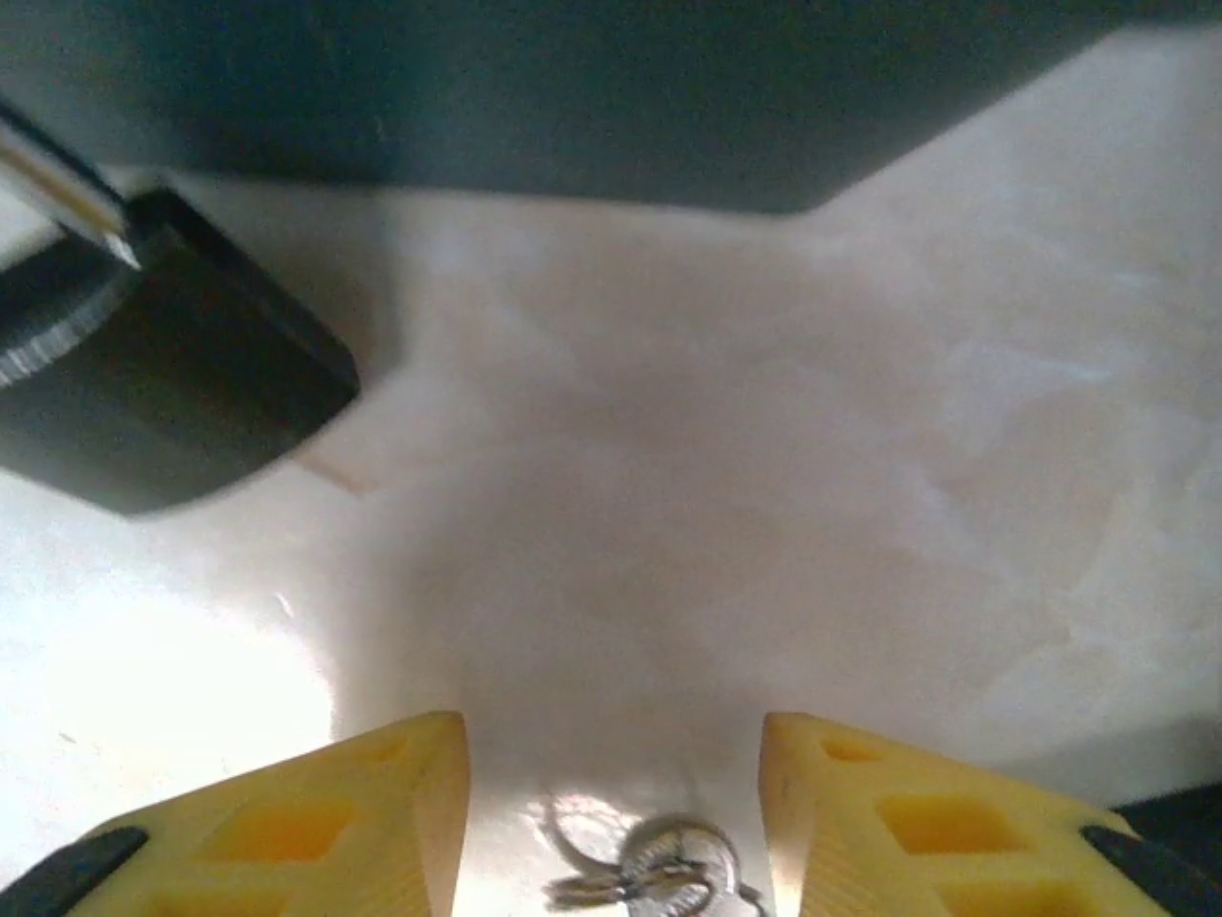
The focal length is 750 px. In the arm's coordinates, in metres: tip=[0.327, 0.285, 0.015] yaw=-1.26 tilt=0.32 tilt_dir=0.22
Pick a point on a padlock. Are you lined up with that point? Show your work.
Padlock: pixel (163, 383)
Going straight down, the gripper lands at: (614, 730)
Gap right in the picture: about -0.042 m
Gap up in the picture: about 0.046 m
Picture right, in the arm's axes = (cos(yaw), sin(yaw)) = (cos(-1.26), sin(-1.26)) = (0.306, -0.952)
Picture up, in the arm's axes = (-sin(yaw), cos(yaw)) = (0.952, 0.306)
Move = gap right * picture right + gap up * picture up = -0.042 * (0.306, -0.952) + 0.046 * (0.952, 0.306) = (0.031, 0.054) m
New position = tip + move = (0.327, 0.285) + (0.031, 0.054) = (0.358, 0.339) m
Distance to move = sqrt(0.031^2 + 0.054^2) = 0.062 m
Lined up (within 0.02 m)? 0.062 >= 0.02, so no
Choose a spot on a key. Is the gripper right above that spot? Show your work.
Key: pixel (640, 875)
Going straight down, the gripper lands at: (614, 730)
Gap right in the picture: about 0.003 m
Gap up in the picture: about -0.022 m
Picture right, in the arm's axes = (cos(yaw), sin(yaw)) = (cos(-1.26), sin(-1.26)) = (0.306, -0.952)
Picture up, in the arm's axes = (-sin(yaw), cos(yaw)) = (0.952, 0.306)
Move = gap right * picture right + gap up * picture up = 0.003 * (0.306, -0.952) + (-0.022) * (0.952, 0.306) = (-0.020, -0.010) m
New position = tip + move = (0.327, 0.285) + (-0.020, -0.010) = (0.307, 0.275) m
Distance to move = sqrt((-0.020)^2 + (-0.010)^2) = 0.022 m
Lined up (within 0.02 m)? 0.022 >= 0.02, so no
